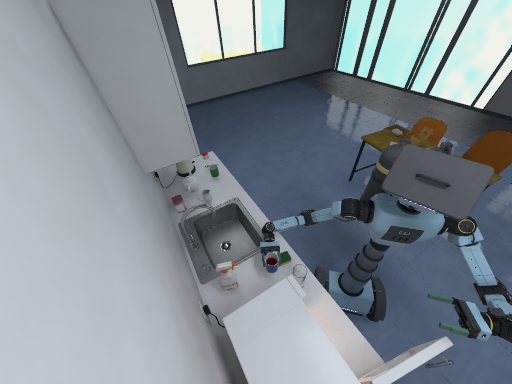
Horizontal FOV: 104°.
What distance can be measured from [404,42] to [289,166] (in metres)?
10.335

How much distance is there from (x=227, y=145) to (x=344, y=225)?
8.550 ft

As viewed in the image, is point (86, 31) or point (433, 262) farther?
point (433, 262)

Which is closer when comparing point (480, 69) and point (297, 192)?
point (297, 192)

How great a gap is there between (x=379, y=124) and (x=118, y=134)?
15.902 feet

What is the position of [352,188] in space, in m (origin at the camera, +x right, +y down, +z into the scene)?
(1.422, -0.052, 2.972)

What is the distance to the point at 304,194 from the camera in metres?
2.936

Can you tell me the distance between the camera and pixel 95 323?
0.200 meters

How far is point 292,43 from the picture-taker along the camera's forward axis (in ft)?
19.473

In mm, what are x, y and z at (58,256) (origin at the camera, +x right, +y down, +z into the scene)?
(-187, 61, 191)

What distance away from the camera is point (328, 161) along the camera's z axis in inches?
136.37

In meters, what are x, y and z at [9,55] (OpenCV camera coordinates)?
(-0.326, -0.181, 0.267)

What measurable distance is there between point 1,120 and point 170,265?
59.4cm

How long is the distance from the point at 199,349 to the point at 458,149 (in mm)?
4868

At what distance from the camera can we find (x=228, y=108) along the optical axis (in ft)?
17.403

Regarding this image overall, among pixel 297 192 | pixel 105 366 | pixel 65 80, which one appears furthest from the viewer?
pixel 297 192

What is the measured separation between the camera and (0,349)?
11.4 cm

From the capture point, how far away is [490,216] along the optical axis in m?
2.502

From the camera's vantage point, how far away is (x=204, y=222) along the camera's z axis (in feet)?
5.289

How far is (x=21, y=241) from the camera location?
15.9 centimetres

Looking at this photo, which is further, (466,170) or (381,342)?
(381,342)

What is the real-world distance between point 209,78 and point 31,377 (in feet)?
20.270

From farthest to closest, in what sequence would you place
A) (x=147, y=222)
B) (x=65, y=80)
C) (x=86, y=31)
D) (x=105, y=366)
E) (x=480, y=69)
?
1. (x=480, y=69)
2. (x=86, y=31)
3. (x=147, y=222)
4. (x=65, y=80)
5. (x=105, y=366)
